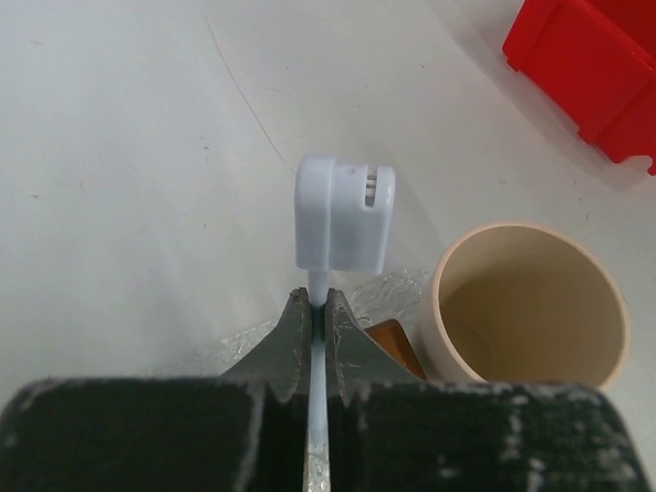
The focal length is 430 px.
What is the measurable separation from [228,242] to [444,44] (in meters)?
0.271

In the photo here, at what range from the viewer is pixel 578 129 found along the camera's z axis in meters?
0.356

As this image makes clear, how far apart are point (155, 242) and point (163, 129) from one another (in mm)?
99

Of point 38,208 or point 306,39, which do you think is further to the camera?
point 306,39

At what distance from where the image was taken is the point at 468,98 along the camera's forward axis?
14.43 inches

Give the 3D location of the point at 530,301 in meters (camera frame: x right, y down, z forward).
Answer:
(0.102, 0.028, 0.218)

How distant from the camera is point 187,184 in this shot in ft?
1.038

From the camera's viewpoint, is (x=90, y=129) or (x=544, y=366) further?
(x=90, y=129)

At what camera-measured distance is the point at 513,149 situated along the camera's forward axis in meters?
0.344

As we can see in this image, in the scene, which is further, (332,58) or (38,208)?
(332,58)

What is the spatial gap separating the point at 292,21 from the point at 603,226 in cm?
31.6

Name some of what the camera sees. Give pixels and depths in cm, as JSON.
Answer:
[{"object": "toothbrush", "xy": [341, 212], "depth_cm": 9.2}]

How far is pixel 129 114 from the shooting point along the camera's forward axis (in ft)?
1.125

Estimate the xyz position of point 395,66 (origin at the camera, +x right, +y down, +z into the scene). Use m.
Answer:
(0.059, -0.158, 0.379)

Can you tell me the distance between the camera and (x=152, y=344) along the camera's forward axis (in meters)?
0.265

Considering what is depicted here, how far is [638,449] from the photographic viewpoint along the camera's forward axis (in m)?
0.251

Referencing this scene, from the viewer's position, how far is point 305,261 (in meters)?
0.104

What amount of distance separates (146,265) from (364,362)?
23.8 centimetres
